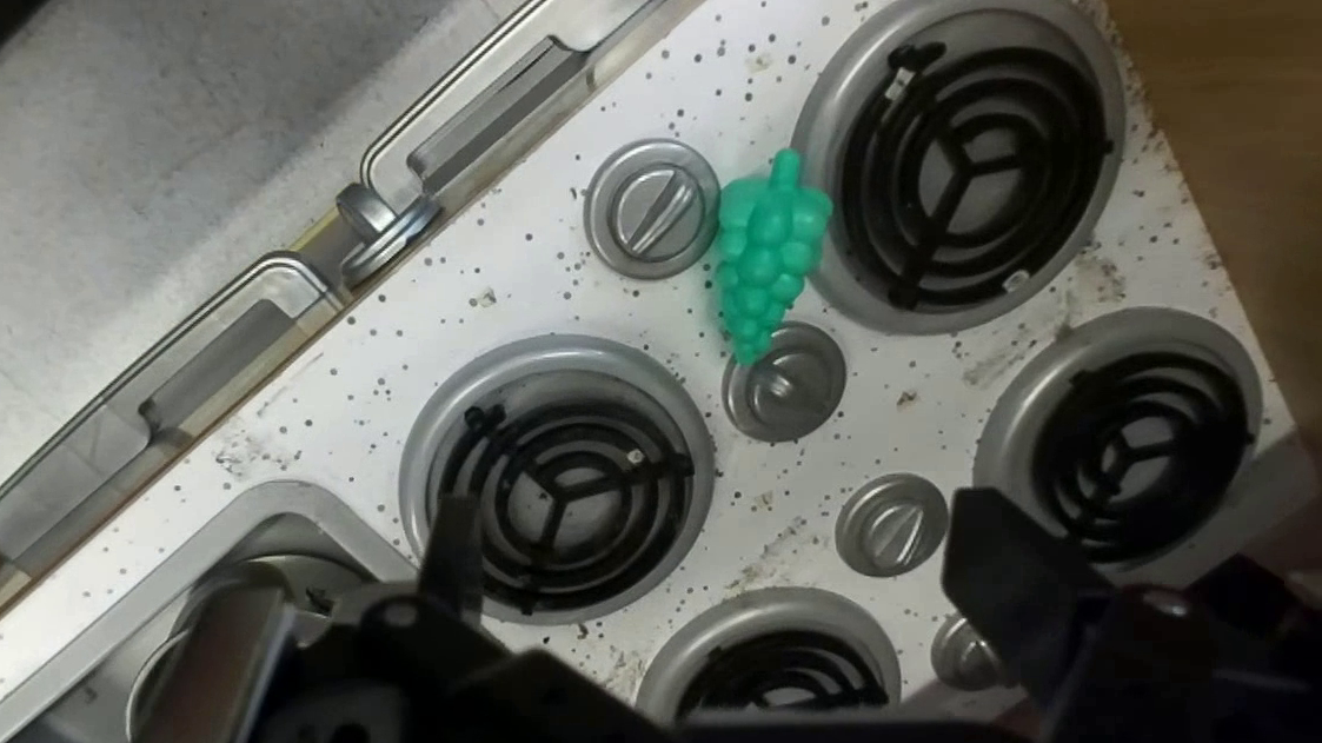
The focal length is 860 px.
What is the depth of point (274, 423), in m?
0.351
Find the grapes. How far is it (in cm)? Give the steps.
Pixel: (771, 241)
Opposite edges: (750, 367), (784, 150)
Apparent size = sqrt((784 - 750)^2 + (367 - 150)^2) = 220 px
Actual size: about 8.4 cm
Depth = focal length * actual size / apparent size = 860 * 8.4 / 220 = 32.8 cm
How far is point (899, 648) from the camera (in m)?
0.433
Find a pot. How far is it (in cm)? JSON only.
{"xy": [310, 570], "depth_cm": 40.0}
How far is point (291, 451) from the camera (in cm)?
35.7
